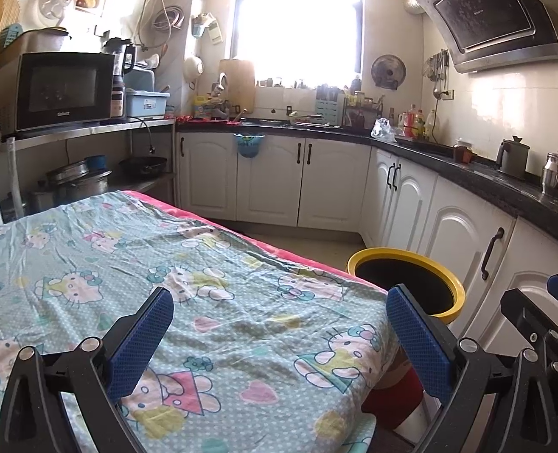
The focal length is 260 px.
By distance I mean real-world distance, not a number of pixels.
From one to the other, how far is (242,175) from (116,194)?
1.020 metres

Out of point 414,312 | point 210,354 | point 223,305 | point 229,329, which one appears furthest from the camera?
point 223,305

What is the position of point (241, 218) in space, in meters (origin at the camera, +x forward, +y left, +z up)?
(1.753, 0.251, 0.054)

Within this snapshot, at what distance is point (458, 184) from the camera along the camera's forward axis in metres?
0.602

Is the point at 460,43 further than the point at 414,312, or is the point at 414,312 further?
the point at 460,43

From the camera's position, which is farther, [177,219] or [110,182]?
[110,182]

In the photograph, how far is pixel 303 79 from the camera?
189.7cm

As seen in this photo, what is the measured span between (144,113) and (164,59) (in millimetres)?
713

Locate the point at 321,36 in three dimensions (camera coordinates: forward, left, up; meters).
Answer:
(1.763, -0.364, 1.600)

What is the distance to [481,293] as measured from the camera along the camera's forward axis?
46.1 centimetres

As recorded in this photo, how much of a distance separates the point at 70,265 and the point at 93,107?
675mm

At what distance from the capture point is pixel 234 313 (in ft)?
1.013

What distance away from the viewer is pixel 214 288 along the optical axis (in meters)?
0.352

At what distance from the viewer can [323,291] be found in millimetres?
367

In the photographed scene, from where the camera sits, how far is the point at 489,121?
97.7 centimetres

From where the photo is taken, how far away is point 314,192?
1.637 m

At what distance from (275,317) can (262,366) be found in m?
0.083

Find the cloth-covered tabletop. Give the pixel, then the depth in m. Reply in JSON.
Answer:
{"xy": [234, 288], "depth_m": 0.359}
